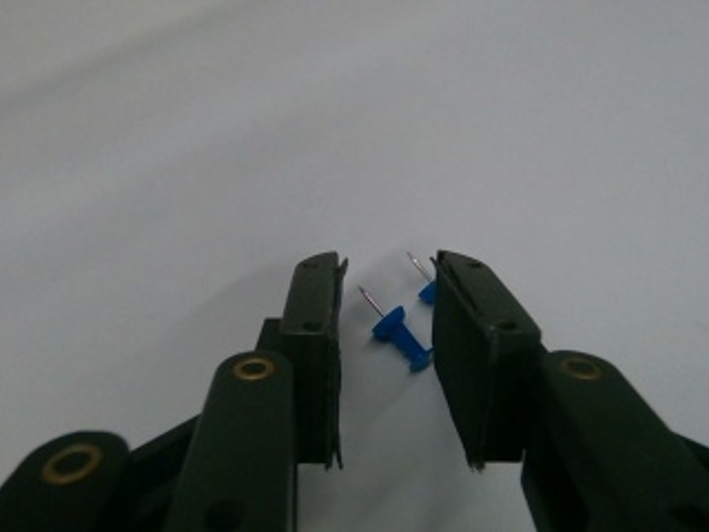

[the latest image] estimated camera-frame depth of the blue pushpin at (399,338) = 11.4 centimeters.
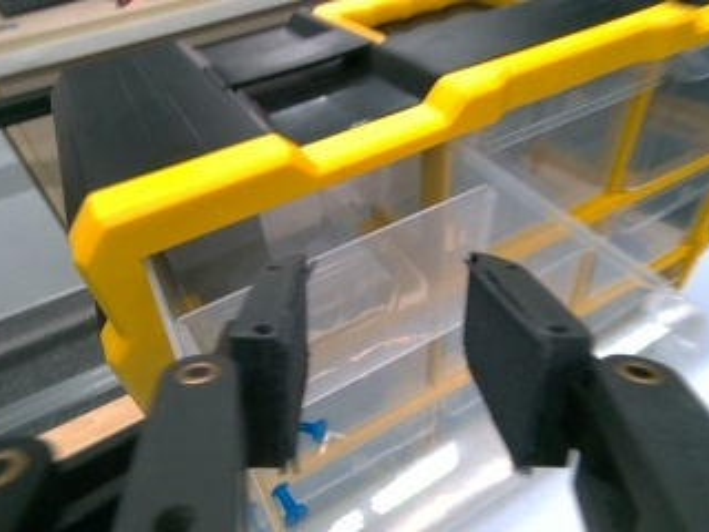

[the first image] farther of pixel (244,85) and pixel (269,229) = Pixel (244,85).
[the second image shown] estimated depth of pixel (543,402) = 7.6 centimeters.
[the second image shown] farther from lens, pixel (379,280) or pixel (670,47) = Pixel (670,47).
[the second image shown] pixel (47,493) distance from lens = 5.8 centimeters.
